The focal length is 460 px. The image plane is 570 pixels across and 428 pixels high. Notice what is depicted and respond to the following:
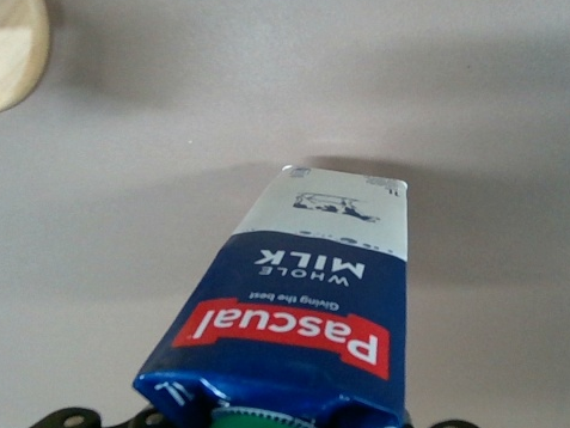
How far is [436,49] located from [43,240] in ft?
1.059

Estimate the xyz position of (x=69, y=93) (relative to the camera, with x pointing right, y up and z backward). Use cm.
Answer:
(-14.9, 8.3, -33.4)

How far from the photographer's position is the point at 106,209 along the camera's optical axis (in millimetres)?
358

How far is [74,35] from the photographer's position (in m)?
0.320

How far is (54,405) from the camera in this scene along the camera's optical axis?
0.430m

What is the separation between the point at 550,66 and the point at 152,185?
280mm

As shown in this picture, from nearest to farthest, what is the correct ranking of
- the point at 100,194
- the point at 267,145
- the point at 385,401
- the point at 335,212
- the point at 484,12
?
the point at 385,401, the point at 335,212, the point at 484,12, the point at 267,145, the point at 100,194

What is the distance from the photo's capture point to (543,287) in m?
0.323

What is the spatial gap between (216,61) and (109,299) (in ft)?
0.685

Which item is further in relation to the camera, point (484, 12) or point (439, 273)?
point (439, 273)

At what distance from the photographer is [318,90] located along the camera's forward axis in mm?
305

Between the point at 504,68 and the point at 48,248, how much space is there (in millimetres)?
358

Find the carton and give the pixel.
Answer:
(306,299)

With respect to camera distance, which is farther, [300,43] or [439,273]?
[439,273]

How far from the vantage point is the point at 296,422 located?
100mm

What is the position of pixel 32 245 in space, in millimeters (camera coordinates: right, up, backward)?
(-198, -25, -379)

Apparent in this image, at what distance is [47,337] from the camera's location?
0.407 metres

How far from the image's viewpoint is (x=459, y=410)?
36.7 centimetres
